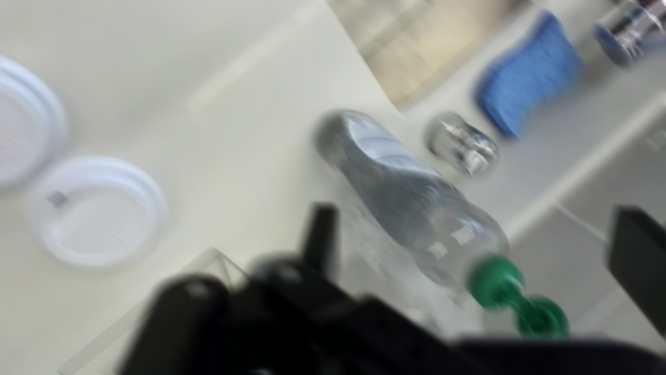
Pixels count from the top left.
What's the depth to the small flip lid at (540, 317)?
28.1 centimetres
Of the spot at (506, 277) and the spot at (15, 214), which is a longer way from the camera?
The spot at (15, 214)
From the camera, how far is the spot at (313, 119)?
43.3 centimetres
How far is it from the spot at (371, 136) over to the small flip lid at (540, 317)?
18.2 centimetres
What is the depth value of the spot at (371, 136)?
39.3 centimetres
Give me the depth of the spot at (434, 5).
58.3 centimetres
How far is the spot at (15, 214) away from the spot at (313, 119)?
22.9 centimetres
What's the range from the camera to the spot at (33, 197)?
38.4 centimetres
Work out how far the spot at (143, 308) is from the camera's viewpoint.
46.4 centimetres
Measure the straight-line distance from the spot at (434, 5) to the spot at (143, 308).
44.4 centimetres
